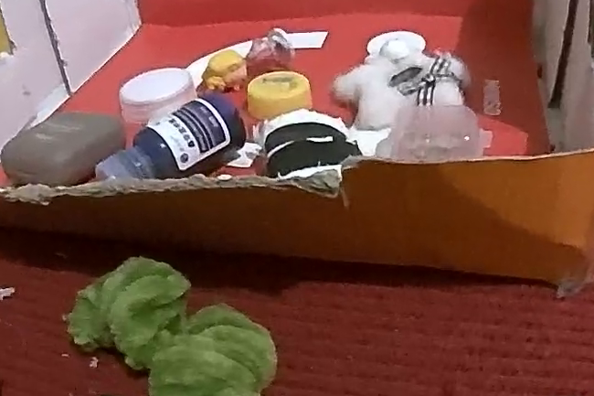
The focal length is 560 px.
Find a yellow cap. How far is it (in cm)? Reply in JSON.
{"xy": [280, 91], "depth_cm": 25.1}
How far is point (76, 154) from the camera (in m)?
0.215
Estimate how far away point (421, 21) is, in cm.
30.9
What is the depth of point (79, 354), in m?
0.172
